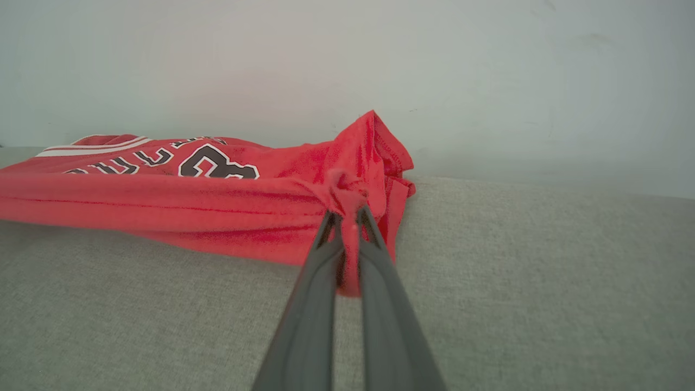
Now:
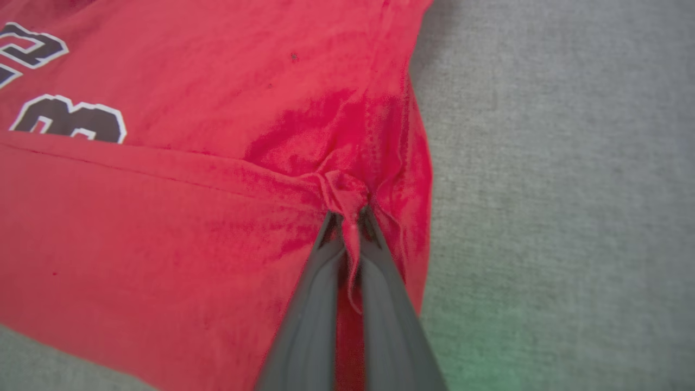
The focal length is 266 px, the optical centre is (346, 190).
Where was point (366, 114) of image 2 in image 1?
moved
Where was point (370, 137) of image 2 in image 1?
moved
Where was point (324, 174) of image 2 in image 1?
moved
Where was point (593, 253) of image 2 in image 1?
out of view
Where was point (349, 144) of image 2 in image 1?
moved
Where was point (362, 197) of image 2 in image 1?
moved
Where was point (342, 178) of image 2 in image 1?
moved
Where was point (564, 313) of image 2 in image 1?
out of view
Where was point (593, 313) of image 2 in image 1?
out of view
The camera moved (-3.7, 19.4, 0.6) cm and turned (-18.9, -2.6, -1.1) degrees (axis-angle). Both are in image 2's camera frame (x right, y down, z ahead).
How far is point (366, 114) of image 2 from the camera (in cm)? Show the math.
Same point in image 1: it moved, so can't triangulate
Depth by eye ≈ 10.5 cm
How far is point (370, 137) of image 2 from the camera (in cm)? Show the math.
Same point in image 1: it moved, so can't triangulate
Depth by eye ≈ 10.1 cm
